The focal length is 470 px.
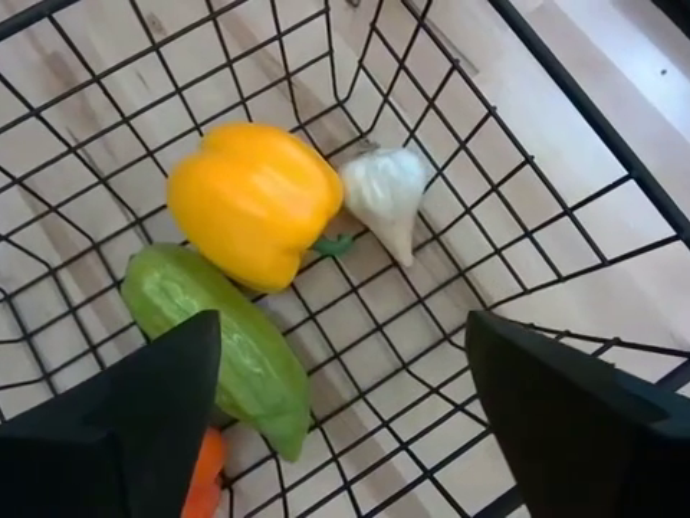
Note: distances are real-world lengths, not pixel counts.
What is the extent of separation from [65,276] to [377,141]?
200 millimetres

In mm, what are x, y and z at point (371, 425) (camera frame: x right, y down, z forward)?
(14, 90, 256)

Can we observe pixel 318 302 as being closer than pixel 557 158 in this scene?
Yes

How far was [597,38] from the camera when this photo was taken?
0.314 metres

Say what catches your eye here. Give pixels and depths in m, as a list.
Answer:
- green cucumber [252,354]: 0.213 m
- yellow pepper [256,202]: 0.202 m

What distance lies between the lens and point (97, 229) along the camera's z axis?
266mm

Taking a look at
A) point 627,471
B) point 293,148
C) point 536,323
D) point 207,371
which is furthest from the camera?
point 536,323

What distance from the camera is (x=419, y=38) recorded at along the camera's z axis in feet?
1.005

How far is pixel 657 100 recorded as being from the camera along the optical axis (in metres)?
0.308

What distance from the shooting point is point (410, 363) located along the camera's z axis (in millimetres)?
263

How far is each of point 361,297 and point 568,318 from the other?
0.118 m

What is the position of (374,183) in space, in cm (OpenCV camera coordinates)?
(1.4, -3.8, 23.7)

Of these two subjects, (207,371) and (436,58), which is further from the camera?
(436,58)

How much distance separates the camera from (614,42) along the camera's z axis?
314 mm

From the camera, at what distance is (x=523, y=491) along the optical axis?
0.292 ft

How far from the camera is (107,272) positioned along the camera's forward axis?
0.857 ft

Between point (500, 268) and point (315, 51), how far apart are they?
177 millimetres
